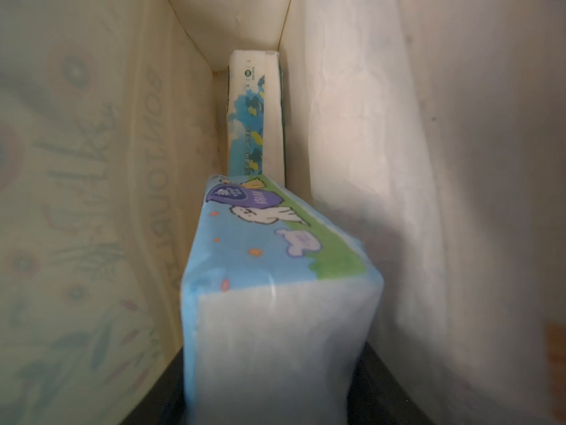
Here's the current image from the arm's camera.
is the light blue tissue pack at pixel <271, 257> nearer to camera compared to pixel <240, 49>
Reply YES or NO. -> YES
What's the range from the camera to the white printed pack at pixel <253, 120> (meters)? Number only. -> 0.20
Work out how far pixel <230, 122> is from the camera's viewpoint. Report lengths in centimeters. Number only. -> 20
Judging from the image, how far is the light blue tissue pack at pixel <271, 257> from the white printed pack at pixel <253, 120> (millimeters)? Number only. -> 164
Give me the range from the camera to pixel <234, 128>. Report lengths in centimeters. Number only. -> 20
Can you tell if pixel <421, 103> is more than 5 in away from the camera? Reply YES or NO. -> NO
